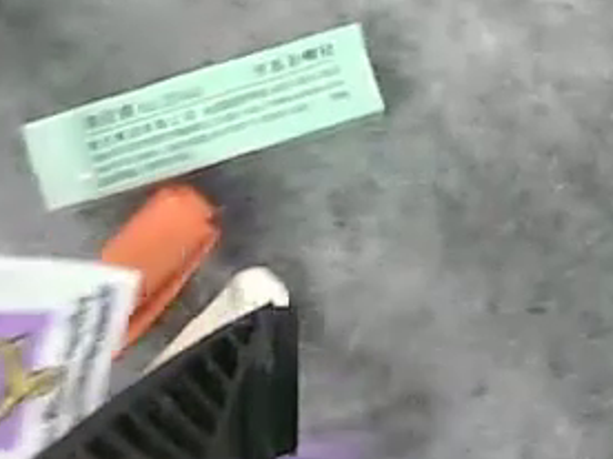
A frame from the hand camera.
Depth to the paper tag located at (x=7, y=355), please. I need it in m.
0.149 metres
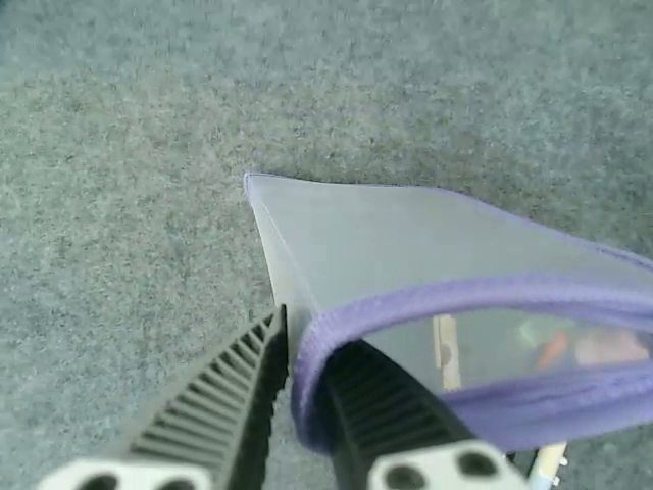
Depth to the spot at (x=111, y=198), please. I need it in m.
0.301 metres
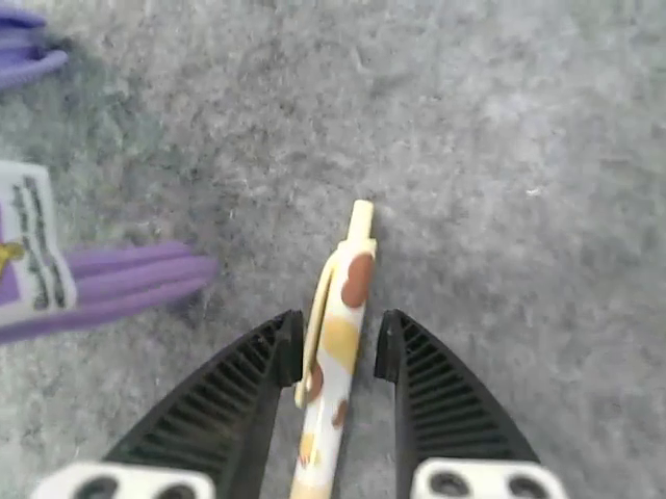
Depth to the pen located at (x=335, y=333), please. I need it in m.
0.128 metres
